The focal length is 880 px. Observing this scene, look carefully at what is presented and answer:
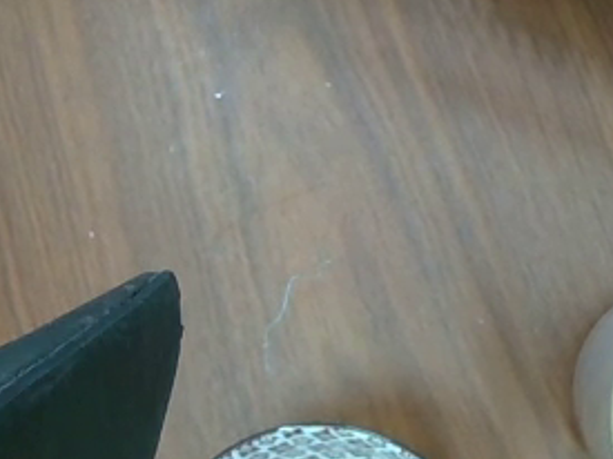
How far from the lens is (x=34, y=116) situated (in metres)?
0.393

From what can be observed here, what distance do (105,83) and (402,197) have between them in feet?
0.450

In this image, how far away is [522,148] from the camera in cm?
34.8

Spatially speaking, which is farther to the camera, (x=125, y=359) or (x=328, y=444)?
(x=328, y=444)

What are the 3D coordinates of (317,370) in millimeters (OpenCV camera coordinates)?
(5, 56, 355)

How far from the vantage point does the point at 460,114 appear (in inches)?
13.98

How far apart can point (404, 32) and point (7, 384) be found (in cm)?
29.0

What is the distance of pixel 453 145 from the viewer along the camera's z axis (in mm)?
354

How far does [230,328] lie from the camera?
364mm

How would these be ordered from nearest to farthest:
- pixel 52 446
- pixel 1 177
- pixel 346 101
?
pixel 52 446 < pixel 346 101 < pixel 1 177

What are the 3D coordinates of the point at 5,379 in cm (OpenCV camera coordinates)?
(-3.2, 1.6, 10.2)

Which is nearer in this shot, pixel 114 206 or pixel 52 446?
pixel 52 446

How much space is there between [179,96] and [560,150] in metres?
0.162

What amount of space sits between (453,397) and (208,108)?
0.157 meters

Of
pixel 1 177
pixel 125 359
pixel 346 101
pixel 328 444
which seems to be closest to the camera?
pixel 125 359

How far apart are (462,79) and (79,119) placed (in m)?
0.164

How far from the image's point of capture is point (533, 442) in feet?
1.097

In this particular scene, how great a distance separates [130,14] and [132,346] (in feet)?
0.933

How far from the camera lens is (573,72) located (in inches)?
13.67

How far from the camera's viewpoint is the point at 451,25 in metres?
0.360

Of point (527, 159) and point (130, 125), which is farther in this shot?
point (130, 125)

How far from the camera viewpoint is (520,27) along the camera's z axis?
354 millimetres

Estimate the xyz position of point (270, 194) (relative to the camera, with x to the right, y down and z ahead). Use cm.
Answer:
(-1.4, -1.5, 36.8)
